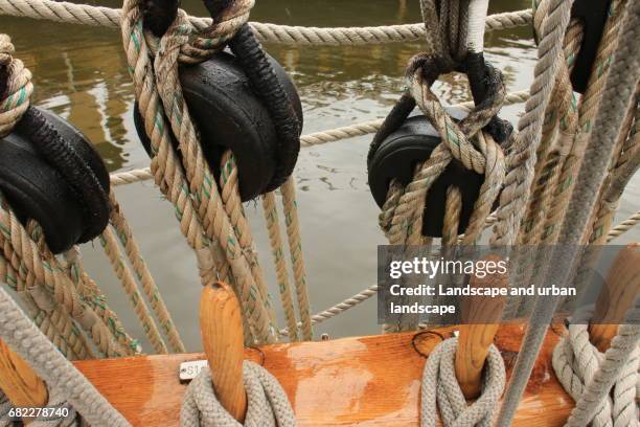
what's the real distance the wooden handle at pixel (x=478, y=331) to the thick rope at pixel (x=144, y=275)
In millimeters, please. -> 565
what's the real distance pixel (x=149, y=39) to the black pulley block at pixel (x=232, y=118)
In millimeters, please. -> 119
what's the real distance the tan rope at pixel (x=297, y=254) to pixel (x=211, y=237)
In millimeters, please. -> 368
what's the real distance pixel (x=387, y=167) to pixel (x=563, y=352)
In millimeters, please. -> 297
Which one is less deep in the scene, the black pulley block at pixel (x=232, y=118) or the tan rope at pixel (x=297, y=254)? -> black pulley block
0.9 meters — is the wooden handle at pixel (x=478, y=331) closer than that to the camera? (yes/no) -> yes
